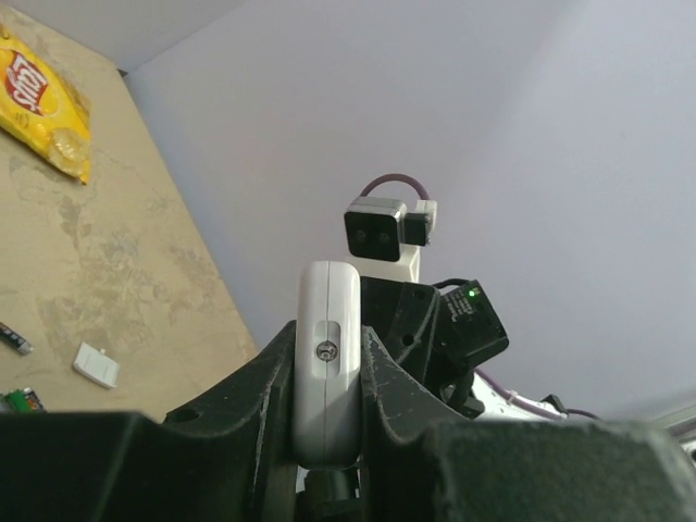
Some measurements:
Is the spot at x=656, y=284 less than 30 centimeters away from where the picture was taken?
=> no
Which sits further from the lens, the spot at x=334, y=278 or the spot at x=575, y=21? Tell me briefly.
=> The spot at x=575, y=21 is farther.
Can you measure the spot at x=575, y=21 to the spot at x=520, y=313? Tell me briefly.
=> approx 51 centimeters
Quick one: how much further out is the spot at x=520, y=313 than the spot at x=463, y=293? Tell me briefly.
=> Something like 41 centimeters.
how far past the spot at x=92, y=110 is the spot at x=469, y=79, depth-wise
Tell me briefly.
=> 11 centimeters more distance.
